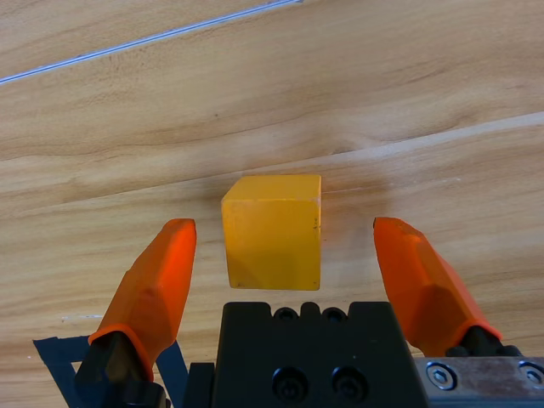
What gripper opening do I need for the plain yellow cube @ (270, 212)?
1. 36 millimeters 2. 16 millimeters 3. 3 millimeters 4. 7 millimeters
1. 36 millimeters
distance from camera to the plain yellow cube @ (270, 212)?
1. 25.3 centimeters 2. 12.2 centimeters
2. 12.2 centimeters
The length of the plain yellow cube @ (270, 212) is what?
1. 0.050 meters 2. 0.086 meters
1. 0.050 meters
